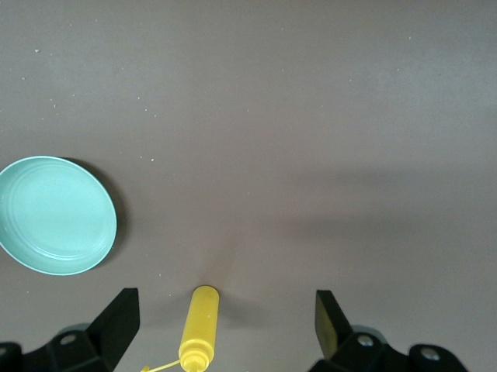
how much to move the arm left or right and up or down so it lines up with the yellow squeeze bottle
A: left by 5.6 centimeters; up by 17.2 centimeters
B: right by 5.6 centimeters; up by 17.2 centimeters
C: right by 5.6 centimeters; down by 17.2 centimeters
D: left by 5.6 centimeters; down by 17.2 centimeters

D

From the tips of the fingers, how far forward along the approach axis is the yellow squeeze bottle?
A: 41.9 centimeters
B: 19.5 centimeters

B

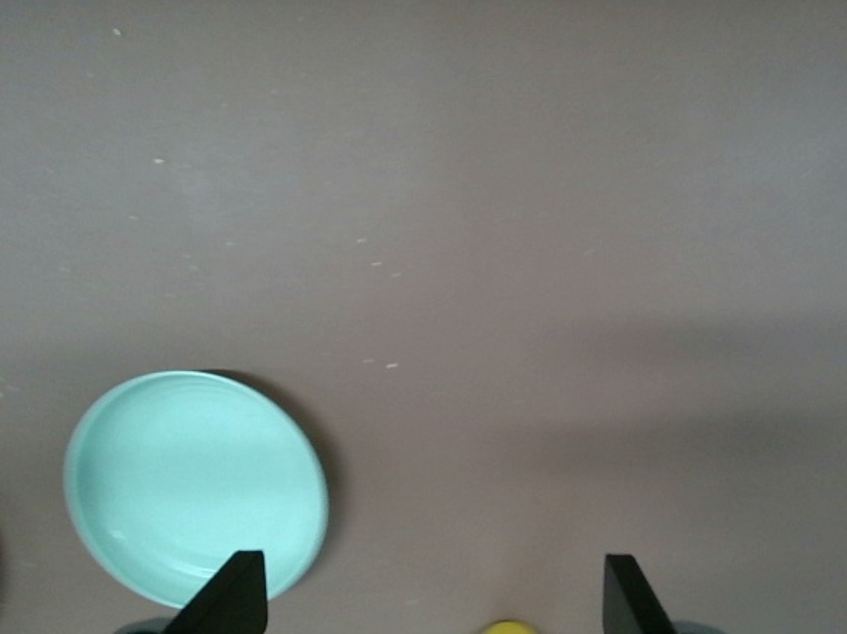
From the tips of the fingers, how far forward along the approach axis is the mint-green plate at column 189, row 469?
A: 63.1 centimeters
B: 298.2 centimeters
C: 137.2 centimeters
D: 29.1 centimeters

D

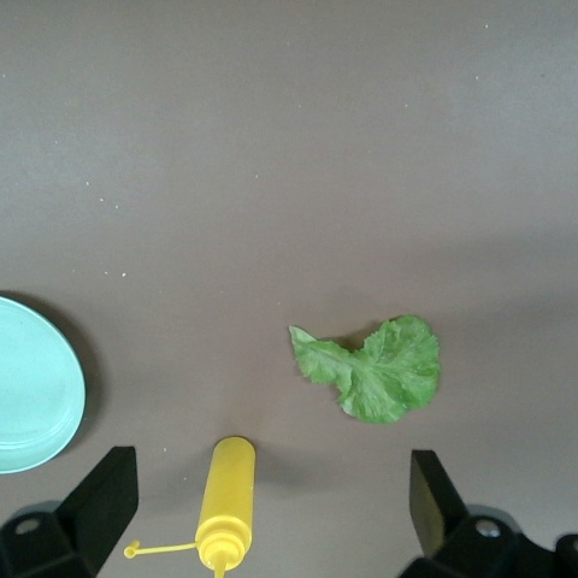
From the tips of the fingers, how far forward along the approach axis is the yellow squeeze bottle at column 224, row 532?
A: 13.3 centimeters
B: 20.2 centimeters

B

